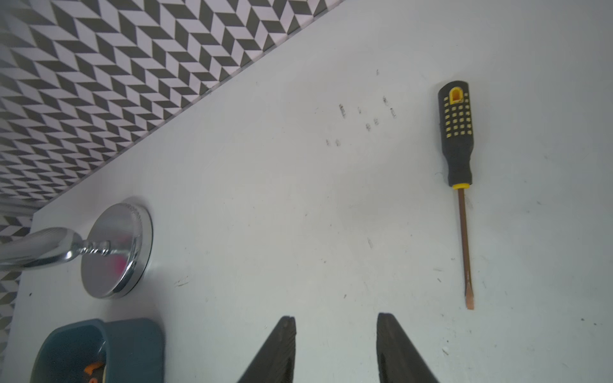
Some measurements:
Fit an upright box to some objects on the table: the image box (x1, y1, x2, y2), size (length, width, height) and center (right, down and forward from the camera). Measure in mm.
- black yellow screwdriver: [438, 81, 474, 310], [186, 24, 31], [136, 0, 181] mm

